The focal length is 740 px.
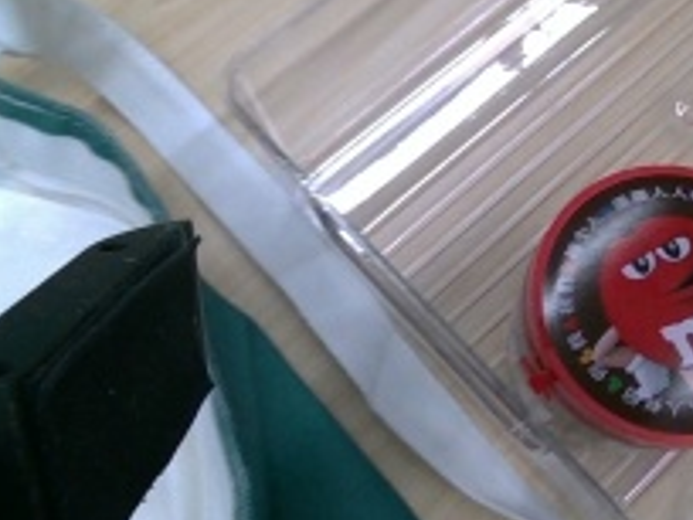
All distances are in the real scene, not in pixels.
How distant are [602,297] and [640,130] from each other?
0.384ft

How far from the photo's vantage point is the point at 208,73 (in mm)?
276

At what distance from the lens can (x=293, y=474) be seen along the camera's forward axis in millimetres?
214

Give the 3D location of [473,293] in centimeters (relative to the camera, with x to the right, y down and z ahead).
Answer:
(4.3, 1.1, 24.1)

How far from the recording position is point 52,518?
0.071 metres

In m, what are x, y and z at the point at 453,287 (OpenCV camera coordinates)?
(0.036, 0.009, 0.242)

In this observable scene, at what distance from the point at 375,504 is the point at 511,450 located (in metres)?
0.047

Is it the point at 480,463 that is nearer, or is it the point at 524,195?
the point at 480,463

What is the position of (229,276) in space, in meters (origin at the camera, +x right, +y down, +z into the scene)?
(-0.037, 0.006, 0.252)

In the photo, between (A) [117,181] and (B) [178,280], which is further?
(A) [117,181]

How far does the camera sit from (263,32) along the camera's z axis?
279mm

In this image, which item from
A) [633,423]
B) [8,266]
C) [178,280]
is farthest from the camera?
[8,266]

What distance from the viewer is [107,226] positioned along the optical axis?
21.3 cm

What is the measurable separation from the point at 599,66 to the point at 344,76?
9.3 centimetres

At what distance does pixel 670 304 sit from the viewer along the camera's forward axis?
0.505ft

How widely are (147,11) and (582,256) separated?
0.200 m

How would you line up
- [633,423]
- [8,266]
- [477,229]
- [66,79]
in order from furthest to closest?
[66,79] → [477,229] → [8,266] → [633,423]

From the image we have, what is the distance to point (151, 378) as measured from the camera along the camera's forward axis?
0.088m

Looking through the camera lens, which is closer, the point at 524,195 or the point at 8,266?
the point at 8,266

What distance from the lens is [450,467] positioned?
22.4 cm

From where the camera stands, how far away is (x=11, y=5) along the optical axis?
21.2 centimetres

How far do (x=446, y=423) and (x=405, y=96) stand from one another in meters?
0.116
